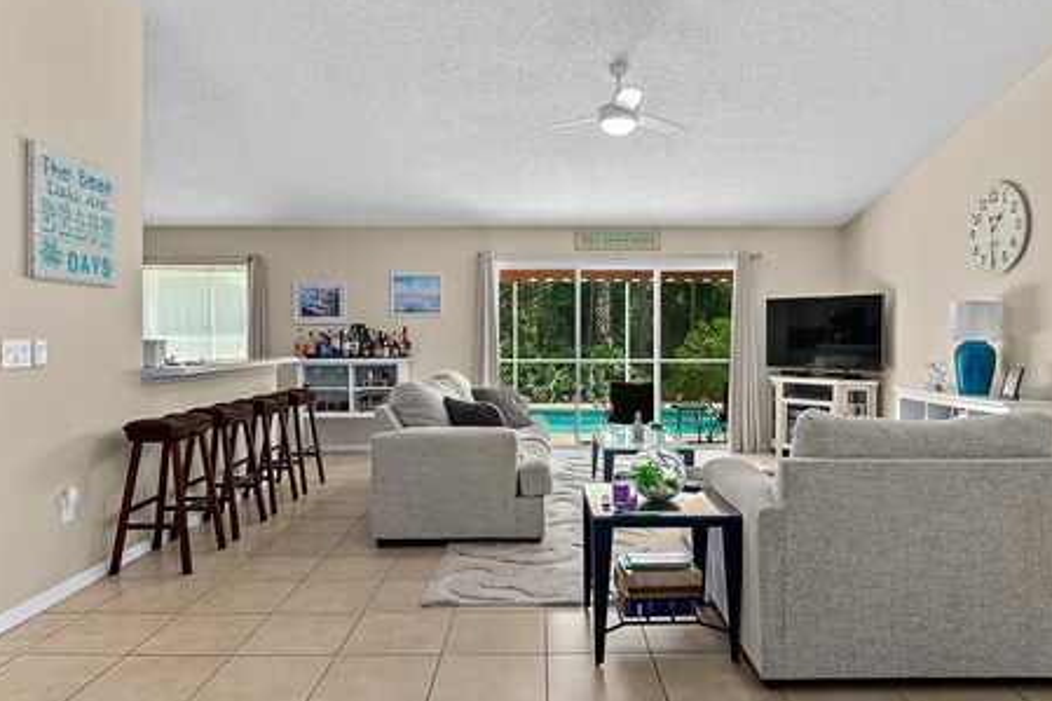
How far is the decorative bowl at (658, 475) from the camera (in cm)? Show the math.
Edges: (659, 446), (659, 504)
Physical span ≈ 22.1 cm
Apparent span = 504 - 446 = 58 px
Focal length ≈ 790 px
Depth = focal length * physical span / apparent span = 790 * 22.1 / 58 = 301.0 cm
